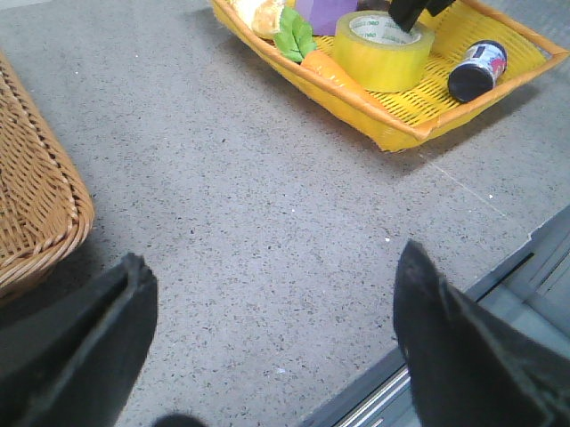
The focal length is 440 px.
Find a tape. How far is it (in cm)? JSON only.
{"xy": [385, 57], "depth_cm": 46.5}
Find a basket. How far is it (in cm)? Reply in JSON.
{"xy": [404, 129], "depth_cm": 34.8}
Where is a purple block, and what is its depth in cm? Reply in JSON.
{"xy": [325, 26], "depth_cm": 56.8}
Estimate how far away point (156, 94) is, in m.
0.470
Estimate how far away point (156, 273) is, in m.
0.311
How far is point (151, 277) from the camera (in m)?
0.102
